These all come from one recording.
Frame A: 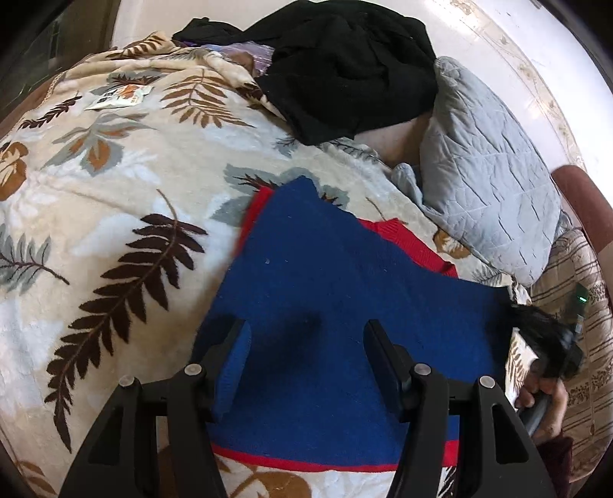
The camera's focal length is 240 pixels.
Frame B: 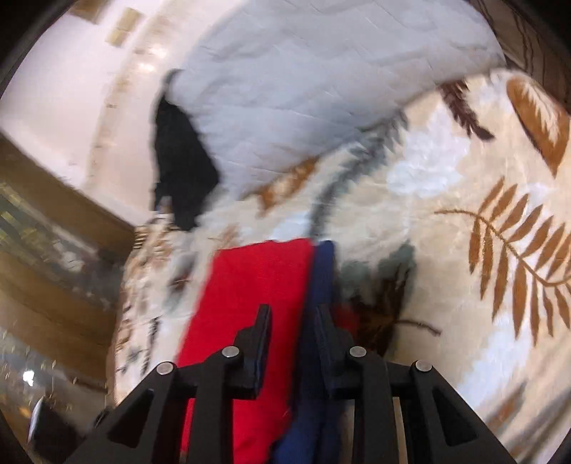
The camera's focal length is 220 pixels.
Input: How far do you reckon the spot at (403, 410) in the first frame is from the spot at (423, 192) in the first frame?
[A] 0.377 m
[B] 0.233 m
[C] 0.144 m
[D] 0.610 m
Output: A
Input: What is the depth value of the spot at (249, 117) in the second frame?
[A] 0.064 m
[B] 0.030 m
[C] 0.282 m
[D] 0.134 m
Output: C
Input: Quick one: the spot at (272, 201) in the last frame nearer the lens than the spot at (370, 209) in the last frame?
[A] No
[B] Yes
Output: A
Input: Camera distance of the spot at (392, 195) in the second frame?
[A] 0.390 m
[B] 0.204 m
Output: B
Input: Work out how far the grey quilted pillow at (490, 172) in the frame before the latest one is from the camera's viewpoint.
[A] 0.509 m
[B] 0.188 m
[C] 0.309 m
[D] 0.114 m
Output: C
